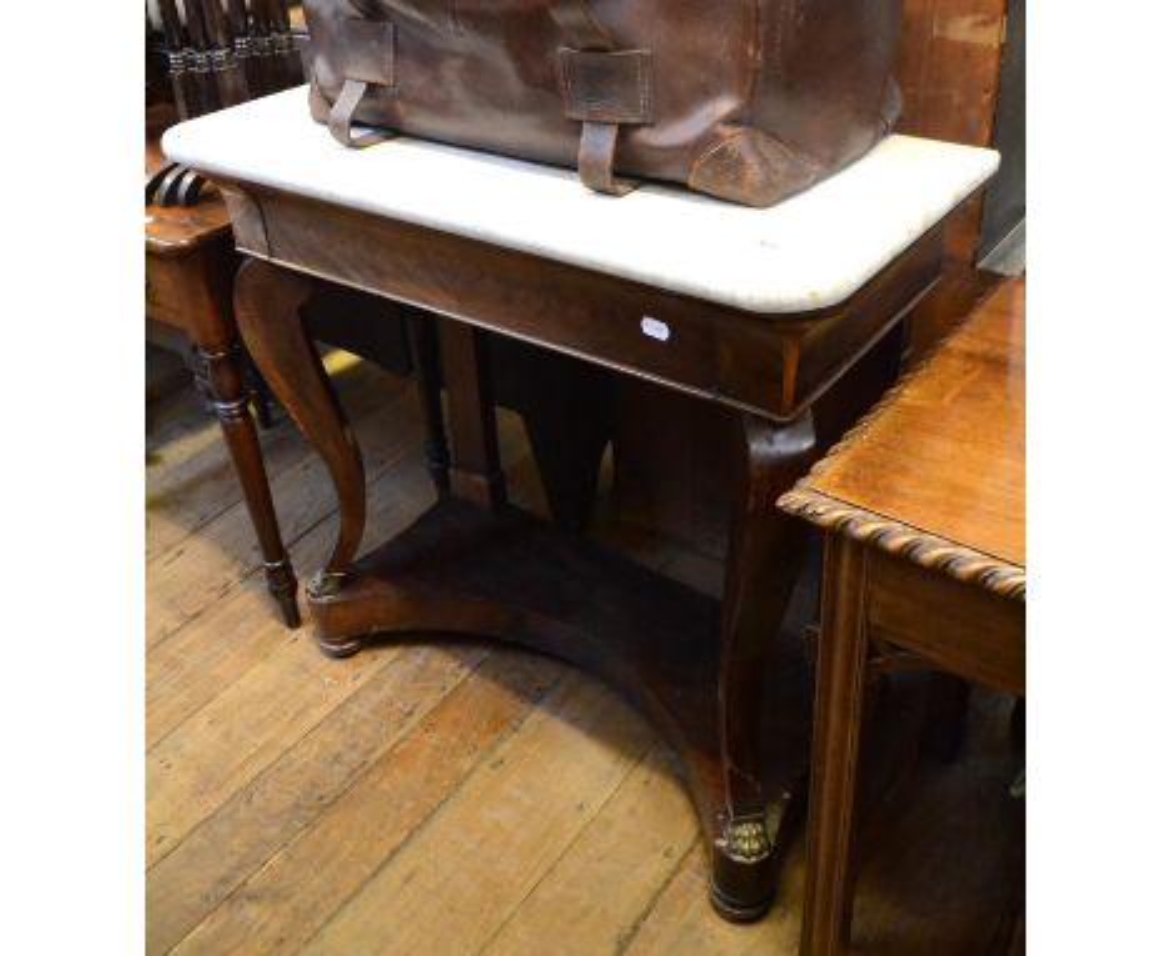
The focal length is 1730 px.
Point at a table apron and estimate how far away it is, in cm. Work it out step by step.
Position in the image: (589, 304)
Endpoints: (238, 233), (864, 354)
Size in pixels = √((864 − 238)² + (354 − 233)²) = 638 px
Actual size ≈ 74.3 cm
Distance from the camera = focal length × actual size ÷ size in pixels = 1730 × 74.3 ÷ 638 = 201.5 cm
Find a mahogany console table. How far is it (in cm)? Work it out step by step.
Position in the image: (614, 316)
Endpoints: (291, 91), (801, 782)
Size in pixels = √((801 − 291)² + (782 − 91)²) = 859 px
Actual size ≈ 105.3 cm
Distance from the camera = focal length × actual size ÷ size in pixels = 1730 × 105.3 ÷ 859 = 212.1 cm
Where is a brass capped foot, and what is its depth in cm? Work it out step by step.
Position in the image: (744, 872)
Endpoints: (739, 922), (746, 819)
Size in pixels = √((746 − 739)² + (922 − 819)²) = 103 px
Actual size ≈ 14.1 cm
Distance from the camera = focal length × actual size ÷ size in pixels = 1730 × 14.1 ÷ 103 = 236.8 cm
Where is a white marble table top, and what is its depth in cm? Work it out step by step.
Position in the image: (606, 223)
Endpoints: (163, 148), (914, 239)
Size in pixels = √((914 − 163)² + (239 − 148)²) = 756 px
Actual size ≈ 86.0 cm
Distance from the camera = focal length × actual size ÷ size in pixels = 1730 × 86.0 ÷ 756 = 196.8 cm
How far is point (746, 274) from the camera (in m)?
1.807
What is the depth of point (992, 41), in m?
2.151
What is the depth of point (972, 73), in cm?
218.0
